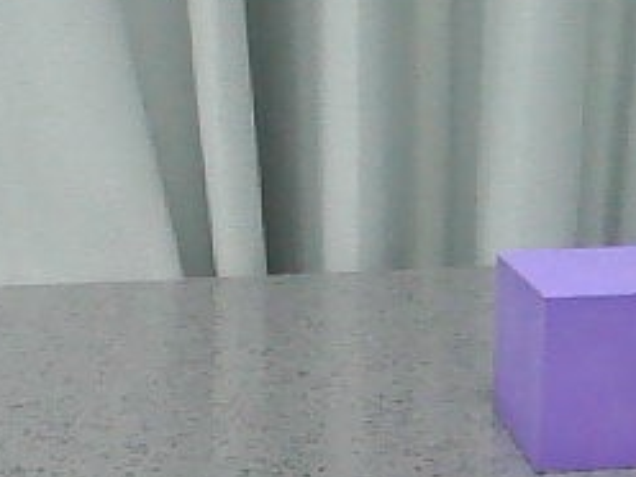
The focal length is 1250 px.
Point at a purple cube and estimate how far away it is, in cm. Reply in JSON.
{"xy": [614, 334], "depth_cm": 39.3}
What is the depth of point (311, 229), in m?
0.670
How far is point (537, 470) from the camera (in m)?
0.407
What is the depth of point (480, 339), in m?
0.544
